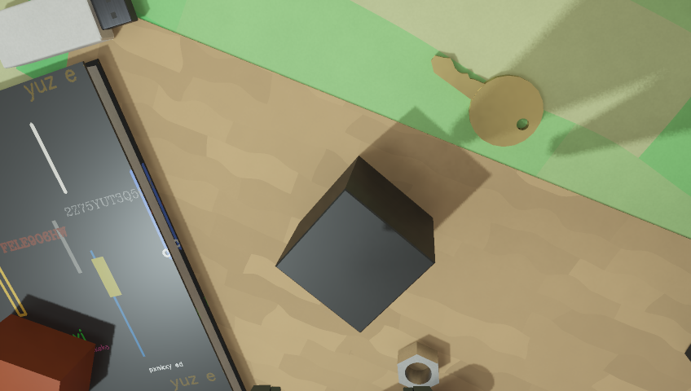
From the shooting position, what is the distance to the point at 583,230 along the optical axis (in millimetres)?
184

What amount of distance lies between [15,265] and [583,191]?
0.224 metres

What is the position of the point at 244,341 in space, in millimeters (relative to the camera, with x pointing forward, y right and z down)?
(222, -44, 63)

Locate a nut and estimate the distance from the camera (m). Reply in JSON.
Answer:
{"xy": [416, 375], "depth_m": 0.211}

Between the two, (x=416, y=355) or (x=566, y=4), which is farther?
(x=416, y=355)

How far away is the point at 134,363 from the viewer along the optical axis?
222 millimetres

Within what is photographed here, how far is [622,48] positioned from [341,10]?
90 mm

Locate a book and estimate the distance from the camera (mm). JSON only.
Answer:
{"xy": [99, 240], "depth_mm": 202}

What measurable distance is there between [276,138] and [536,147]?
3.60 inches

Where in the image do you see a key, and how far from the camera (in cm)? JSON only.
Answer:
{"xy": [495, 103], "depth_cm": 17.0}

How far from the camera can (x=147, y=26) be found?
0.180 m

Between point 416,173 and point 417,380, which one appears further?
point 417,380

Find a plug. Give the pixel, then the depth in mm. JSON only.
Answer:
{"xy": [58, 28], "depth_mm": 176}

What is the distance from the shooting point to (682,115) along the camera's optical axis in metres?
0.166

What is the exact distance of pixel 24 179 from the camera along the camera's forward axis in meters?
0.197

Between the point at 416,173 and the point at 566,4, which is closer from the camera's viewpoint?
the point at 566,4

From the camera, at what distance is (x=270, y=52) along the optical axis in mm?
178

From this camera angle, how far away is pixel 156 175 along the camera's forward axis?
0.655 feet

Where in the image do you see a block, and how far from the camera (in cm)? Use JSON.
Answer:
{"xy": [360, 246], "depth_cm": 15.8}

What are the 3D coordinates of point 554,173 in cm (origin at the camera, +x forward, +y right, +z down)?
(17.9, 7.3, -0.8)

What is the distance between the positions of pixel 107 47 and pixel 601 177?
18.0 centimetres

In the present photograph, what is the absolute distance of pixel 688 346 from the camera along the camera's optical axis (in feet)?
0.636
